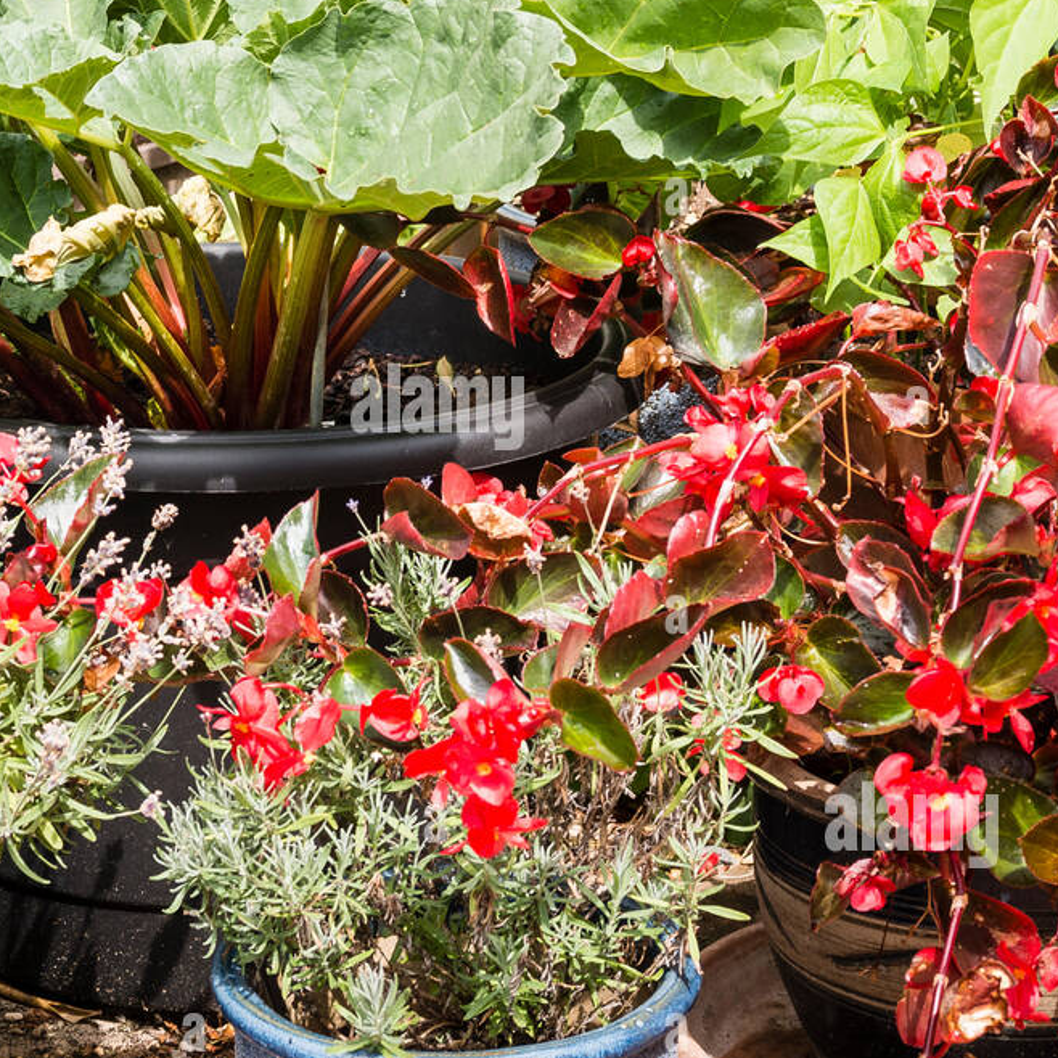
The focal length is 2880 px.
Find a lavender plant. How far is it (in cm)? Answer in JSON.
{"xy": [473, 844], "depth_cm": 137.4}
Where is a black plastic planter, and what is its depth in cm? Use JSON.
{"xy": [213, 499], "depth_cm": 171.3}
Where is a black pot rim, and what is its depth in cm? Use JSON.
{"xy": [264, 452], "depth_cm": 168.9}
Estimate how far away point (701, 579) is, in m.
1.416
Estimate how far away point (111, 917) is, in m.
1.780
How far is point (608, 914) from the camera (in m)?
1.473
